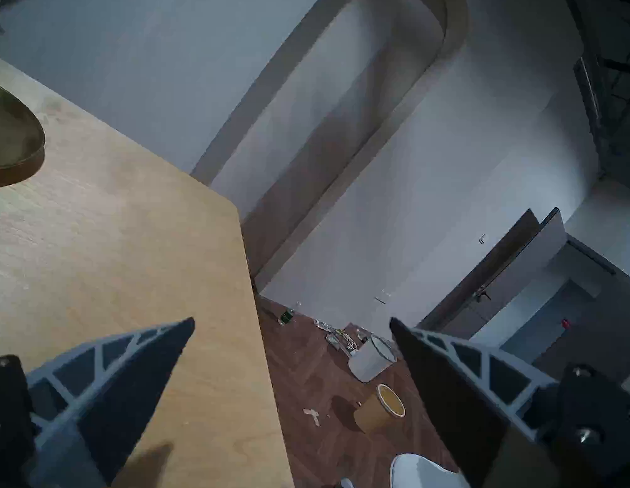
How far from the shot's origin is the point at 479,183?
222.0 centimetres

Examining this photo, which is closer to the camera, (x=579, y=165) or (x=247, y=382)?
(x=247, y=382)

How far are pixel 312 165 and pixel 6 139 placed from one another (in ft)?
5.746

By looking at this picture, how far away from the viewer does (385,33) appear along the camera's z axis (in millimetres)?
1642

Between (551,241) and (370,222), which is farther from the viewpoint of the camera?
(551,241)

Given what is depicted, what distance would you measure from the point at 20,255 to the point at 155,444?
160 mm

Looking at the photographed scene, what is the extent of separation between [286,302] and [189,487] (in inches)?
80.45

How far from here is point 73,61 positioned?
3.908 feet

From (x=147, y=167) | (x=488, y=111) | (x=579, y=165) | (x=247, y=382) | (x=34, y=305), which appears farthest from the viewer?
(x=579, y=165)

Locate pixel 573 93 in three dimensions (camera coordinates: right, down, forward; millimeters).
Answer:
(2393, -1367, 2405)

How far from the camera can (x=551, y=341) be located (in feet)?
14.728

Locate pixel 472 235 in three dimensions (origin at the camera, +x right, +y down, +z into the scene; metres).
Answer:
(1.481, -0.076, 2.836)

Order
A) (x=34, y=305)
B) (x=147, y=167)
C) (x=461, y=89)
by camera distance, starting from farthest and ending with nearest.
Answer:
(x=461, y=89) > (x=147, y=167) > (x=34, y=305)

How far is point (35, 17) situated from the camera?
1.006m

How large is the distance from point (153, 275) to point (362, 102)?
1.835m

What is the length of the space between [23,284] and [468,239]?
3144 millimetres

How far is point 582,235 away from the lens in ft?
10.281

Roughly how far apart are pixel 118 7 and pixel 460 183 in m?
2.292

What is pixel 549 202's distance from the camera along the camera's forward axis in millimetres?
3029

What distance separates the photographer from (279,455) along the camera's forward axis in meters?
0.213

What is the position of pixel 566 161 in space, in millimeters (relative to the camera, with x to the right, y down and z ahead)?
(2563, -825, 2816)

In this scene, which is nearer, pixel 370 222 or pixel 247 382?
pixel 247 382

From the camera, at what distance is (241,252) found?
0.441 metres
